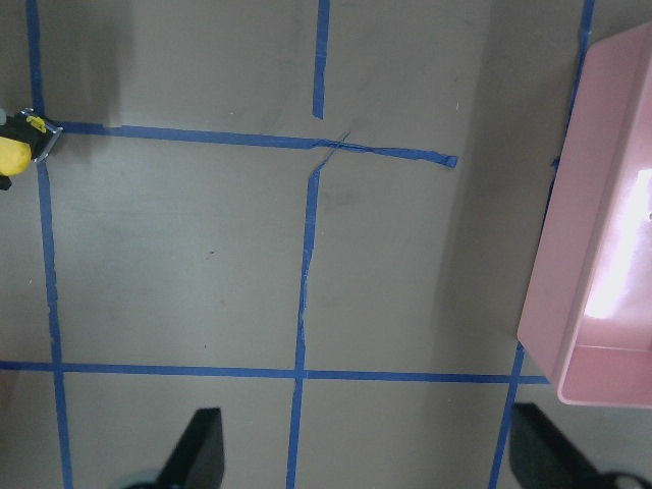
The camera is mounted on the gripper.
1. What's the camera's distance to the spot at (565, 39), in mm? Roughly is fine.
426 millimeters.
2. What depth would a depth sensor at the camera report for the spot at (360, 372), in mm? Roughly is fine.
504 millimeters.
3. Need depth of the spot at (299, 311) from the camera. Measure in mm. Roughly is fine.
480 millimeters.
